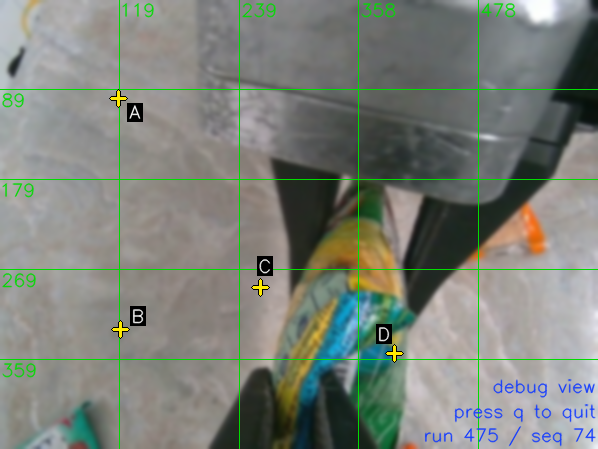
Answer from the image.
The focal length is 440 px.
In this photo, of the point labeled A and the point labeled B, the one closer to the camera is the point labeled B.
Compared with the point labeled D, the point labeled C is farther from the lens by 11.5 inches.
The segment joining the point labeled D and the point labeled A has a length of 20.1 inches.
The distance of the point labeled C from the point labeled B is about 5.7 inches.
